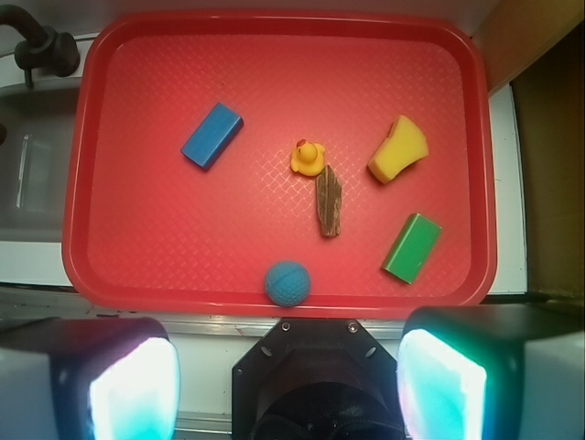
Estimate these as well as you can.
(1) Depth of point 156,30 from the viewer (inches)? Just the number.
Solution: 11.9
(2) Estimate the real-world distance between point 19,190 and point 201,153. Use inches. Just the number.
Solution: 8.4
(3) Find the distance between point 198,162 and the camera. Use inches. Just the number.
Solution: 11.1
(4) Can you tell if point 19,190 is more than 7 inches away from the camera?
Solution: Yes.
(5) How far into the scene is point 313,331, counting from the camera (inches)? Just the number.
Solution: 10.2
(6) What's the camera depth reading for point 324,273 (inches)? Just the number.
Solution: 11.0
